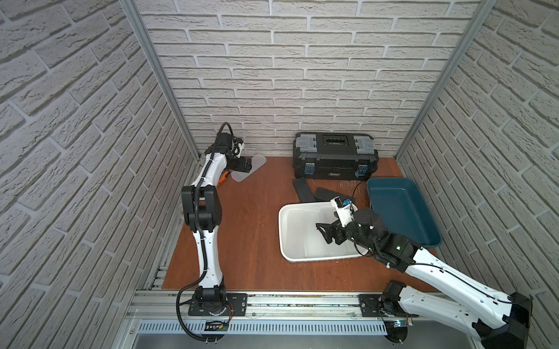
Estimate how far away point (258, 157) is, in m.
1.20
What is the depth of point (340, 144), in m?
1.05
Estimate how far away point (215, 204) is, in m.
0.60
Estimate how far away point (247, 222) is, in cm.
97.2
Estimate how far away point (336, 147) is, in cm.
103.4
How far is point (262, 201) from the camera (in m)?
1.04
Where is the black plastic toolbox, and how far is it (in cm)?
(322, 155), 99.4 cm
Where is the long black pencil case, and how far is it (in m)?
(304, 195), 1.043 m
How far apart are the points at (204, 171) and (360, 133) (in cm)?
87.0
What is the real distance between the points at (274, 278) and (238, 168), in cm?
47.2
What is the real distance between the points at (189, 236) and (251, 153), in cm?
56.9
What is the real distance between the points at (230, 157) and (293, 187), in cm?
40.1
